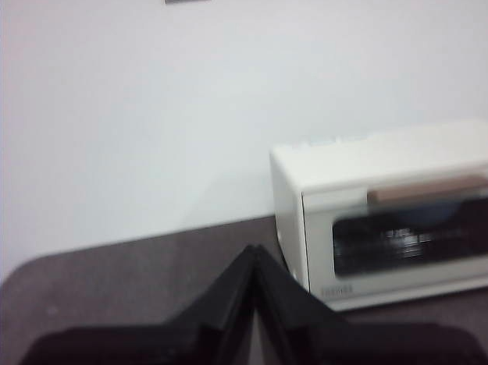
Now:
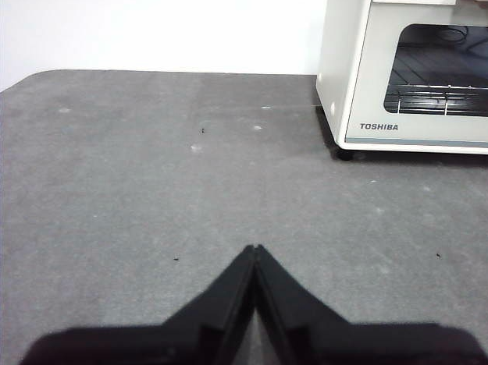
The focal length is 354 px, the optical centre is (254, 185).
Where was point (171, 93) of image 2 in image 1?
[151, 267]
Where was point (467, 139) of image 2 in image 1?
[410, 285]
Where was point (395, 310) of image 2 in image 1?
out of view
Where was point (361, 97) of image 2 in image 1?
[316, 273]
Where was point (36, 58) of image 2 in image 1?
[19, 253]
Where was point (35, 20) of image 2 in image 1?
[17, 221]
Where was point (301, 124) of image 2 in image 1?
hidden
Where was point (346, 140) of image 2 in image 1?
hidden
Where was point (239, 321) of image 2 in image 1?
on the gripper
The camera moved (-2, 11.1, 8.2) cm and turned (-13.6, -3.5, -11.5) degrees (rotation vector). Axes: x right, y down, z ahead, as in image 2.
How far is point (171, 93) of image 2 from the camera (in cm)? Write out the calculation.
In image 1: (151, 267)
Lens distortion: small
Corrected for the turn = (151, 267) rotated by (13.6, 3.5, 11.5) degrees = (170, 162)
Parallax in y = 162 - 93 = 69 px
Pixels from centre = 162 - 185 = -23 px
Depth = (focal length * move down - pixels from centre * move ahead) / parallax = (354 * 11.1 - (-23) * 8.2) / 69 = (3929.4 - (-188.6)) / 69 = 4118 / 69 = 59.7 cm
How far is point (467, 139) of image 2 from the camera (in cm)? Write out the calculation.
In image 1: (410, 285)
Lens distortion: small
Corrected for the turn = (410, 285) rotated by (13.6, 3.5, 11.5) degrees = (414, 231)
Parallax in y = 231 - 139 = 92 px
Pixels from centre = 231 - 185 = 46 px
Depth = (focal length * move down - pixels from centre * move ahead) / parallax = (354 * 11.1 - 46 * 8.2) / 92 = (3929.4 - 377.2) / 92 = 3552.2 / 92 = 38.6 cm
